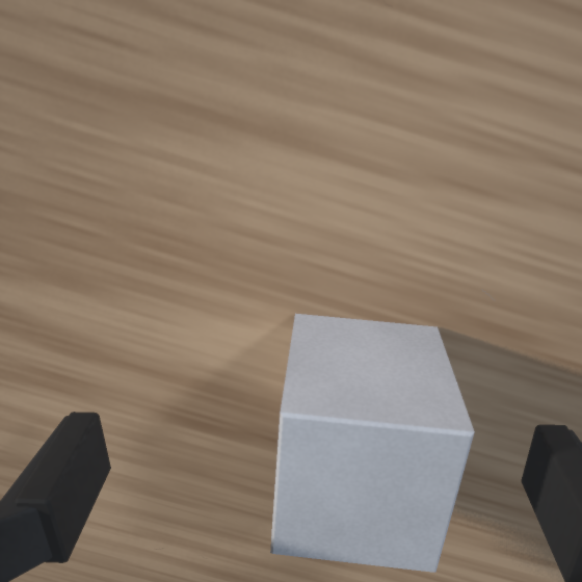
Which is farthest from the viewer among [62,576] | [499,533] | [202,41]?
[62,576]

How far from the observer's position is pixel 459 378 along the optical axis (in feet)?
0.412

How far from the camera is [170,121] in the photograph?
4.14 inches

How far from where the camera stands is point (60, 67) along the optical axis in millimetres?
102

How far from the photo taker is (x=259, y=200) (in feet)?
0.363

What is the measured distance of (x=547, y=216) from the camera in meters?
0.107

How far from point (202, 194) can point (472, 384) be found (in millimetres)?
77

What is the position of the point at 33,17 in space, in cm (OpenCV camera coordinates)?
(-4.8, -5.2, 9.9)

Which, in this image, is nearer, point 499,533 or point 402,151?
point 402,151

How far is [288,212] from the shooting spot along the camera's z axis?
0.111 metres

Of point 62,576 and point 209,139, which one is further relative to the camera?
point 62,576

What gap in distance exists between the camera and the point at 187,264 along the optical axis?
118mm

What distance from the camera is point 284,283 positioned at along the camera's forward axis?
0.388ft

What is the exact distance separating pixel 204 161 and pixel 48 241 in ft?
0.136

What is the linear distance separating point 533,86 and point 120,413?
4.77 inches

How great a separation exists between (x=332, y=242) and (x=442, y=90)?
0.037m

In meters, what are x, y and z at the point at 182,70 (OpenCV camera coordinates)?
(-0.021, -0.042, 0.101)
